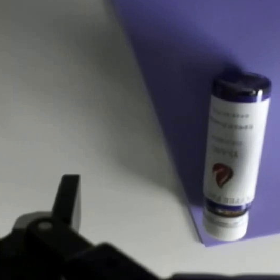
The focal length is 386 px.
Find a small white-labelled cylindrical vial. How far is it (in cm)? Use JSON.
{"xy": [235, 151], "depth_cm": 16.4}
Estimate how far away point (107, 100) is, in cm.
18.8
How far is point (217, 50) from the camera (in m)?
0.169
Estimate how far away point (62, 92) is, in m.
0.190
